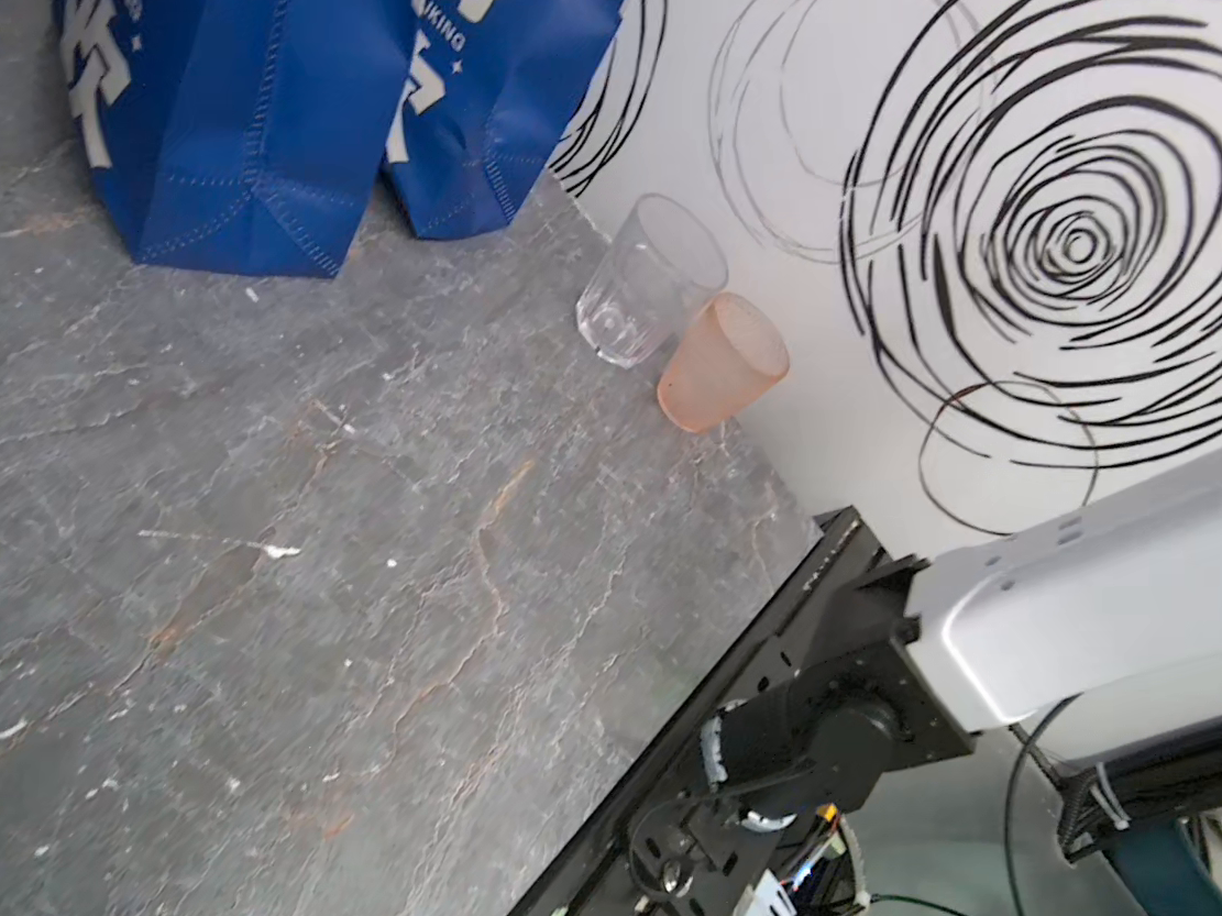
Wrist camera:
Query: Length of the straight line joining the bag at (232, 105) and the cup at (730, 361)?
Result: 33.3 cm
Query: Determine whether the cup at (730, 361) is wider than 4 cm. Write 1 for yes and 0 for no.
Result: 1
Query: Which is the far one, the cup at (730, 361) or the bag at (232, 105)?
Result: the cup
